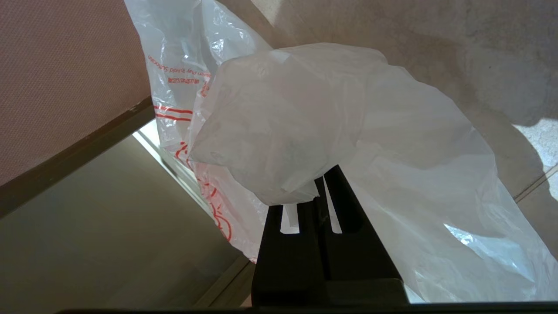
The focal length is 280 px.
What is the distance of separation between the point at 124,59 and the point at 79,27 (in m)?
0.04

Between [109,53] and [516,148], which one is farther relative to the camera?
[109,53]

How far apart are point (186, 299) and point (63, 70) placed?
0.75 meters

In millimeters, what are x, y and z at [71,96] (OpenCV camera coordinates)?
(-172, -55, 238)

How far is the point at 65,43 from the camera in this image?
0.714ft

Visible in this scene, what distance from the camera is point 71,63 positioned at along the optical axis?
227mm

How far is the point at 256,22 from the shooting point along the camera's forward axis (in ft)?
0.86

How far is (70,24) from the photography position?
0.706 ft

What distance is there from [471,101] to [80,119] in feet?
1.01

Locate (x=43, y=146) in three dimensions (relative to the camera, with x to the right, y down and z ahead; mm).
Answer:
(-196, -13, 239)

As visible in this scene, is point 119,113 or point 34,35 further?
point 119,113

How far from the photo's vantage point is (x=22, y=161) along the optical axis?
232 millimetres

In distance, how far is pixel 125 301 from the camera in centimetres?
75.9

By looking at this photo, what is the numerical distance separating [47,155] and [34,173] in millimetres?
19

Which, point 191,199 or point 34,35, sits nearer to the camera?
point 34,35

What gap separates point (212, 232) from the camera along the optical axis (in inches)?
36.19

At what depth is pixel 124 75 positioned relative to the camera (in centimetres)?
26.7
